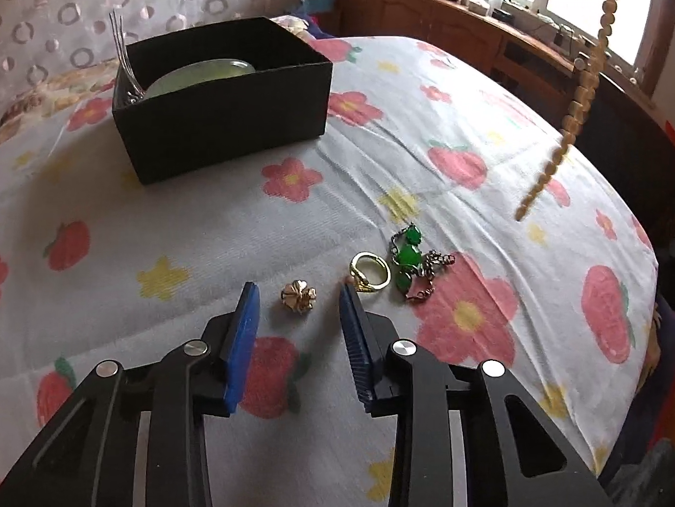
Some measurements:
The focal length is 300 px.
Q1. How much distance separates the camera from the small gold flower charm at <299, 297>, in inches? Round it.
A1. About 5 in.

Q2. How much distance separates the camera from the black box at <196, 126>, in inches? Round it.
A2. About 6 in.

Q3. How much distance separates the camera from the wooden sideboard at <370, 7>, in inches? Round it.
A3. About 55 in.

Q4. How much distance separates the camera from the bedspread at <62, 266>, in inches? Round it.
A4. About 5 in.

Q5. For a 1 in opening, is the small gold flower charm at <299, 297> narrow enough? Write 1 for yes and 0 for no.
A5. 1

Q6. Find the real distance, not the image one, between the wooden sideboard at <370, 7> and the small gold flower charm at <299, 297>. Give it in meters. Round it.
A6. About 1.81 m.

